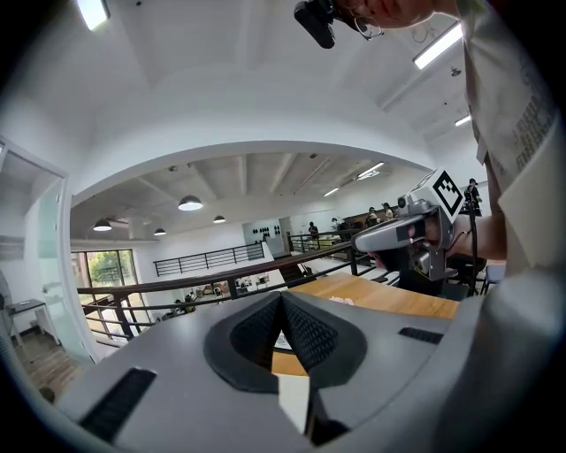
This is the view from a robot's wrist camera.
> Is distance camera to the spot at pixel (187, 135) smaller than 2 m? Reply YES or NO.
YES.
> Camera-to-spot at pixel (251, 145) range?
1.16 m.
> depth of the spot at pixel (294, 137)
1.23 m.
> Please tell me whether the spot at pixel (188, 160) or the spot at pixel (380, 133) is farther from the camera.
The spot at pixel (380, 133).
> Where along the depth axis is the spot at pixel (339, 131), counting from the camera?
1.42 m.
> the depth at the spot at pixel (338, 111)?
1.46 m.
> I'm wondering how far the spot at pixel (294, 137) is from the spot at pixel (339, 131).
0.70 m.
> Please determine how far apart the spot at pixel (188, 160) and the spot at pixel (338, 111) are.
2.03 m.
